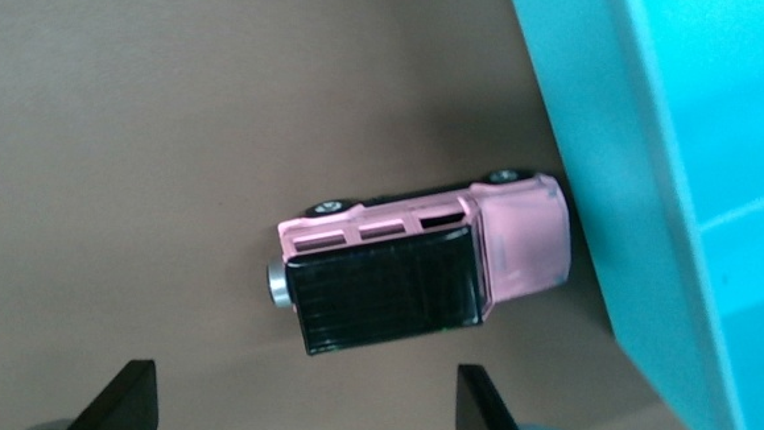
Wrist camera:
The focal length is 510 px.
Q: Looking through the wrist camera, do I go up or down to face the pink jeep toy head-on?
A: Up
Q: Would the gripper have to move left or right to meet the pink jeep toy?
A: Right
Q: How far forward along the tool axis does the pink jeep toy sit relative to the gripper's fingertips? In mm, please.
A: 17 millimeters
